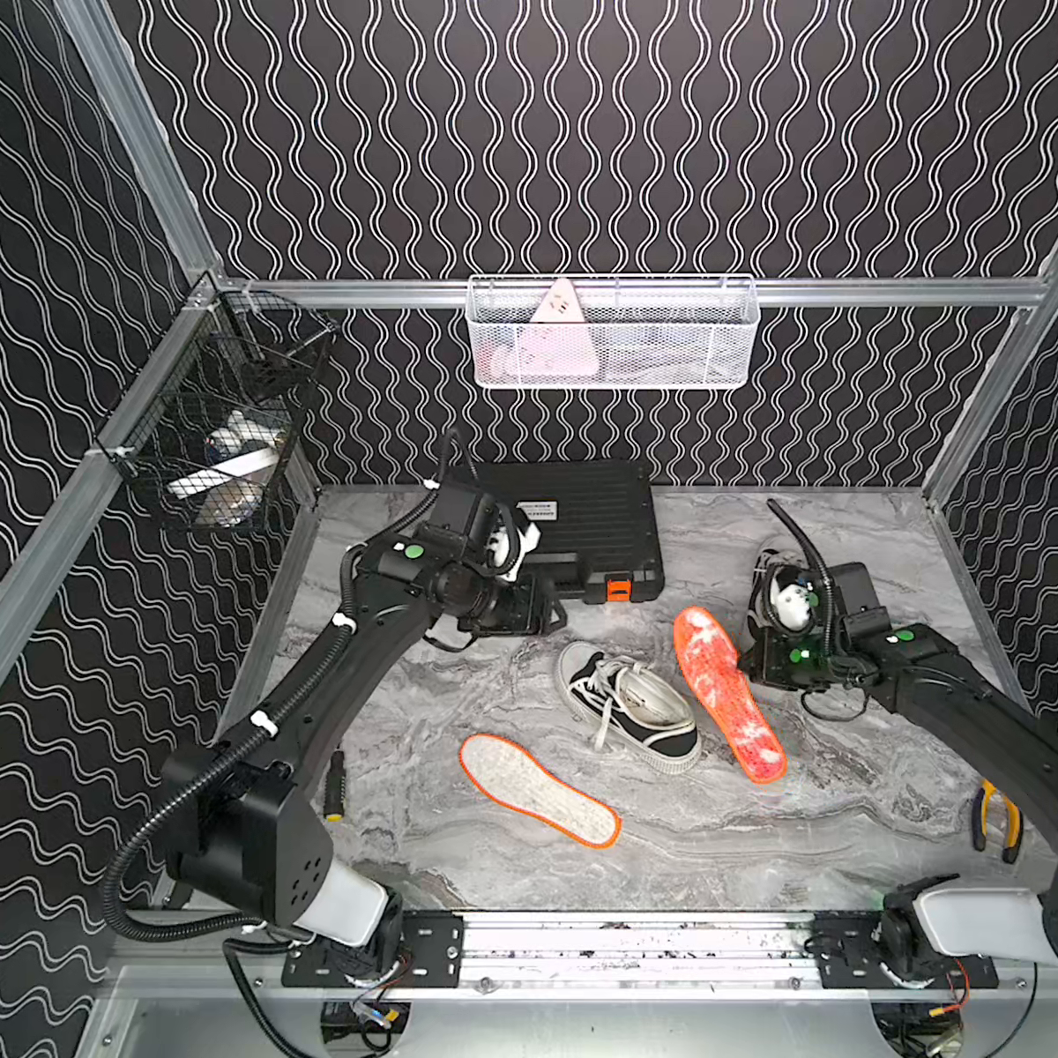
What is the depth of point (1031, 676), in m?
0.998
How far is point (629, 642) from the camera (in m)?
1.029
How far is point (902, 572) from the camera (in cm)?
112.2
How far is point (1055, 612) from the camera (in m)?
0.932
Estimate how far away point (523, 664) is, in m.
1.004
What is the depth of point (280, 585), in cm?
115.5
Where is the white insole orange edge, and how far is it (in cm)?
(505, 770), 89.1 cm
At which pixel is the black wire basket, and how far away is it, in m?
(206, 440), 0.854 m
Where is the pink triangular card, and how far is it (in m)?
(572, 351), 0.889 m
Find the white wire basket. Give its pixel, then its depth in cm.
(568, 331), 94.2 cm
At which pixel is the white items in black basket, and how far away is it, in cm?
(241, 456), 76.3 cm
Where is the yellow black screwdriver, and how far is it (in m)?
(335, 768), 0.884 m
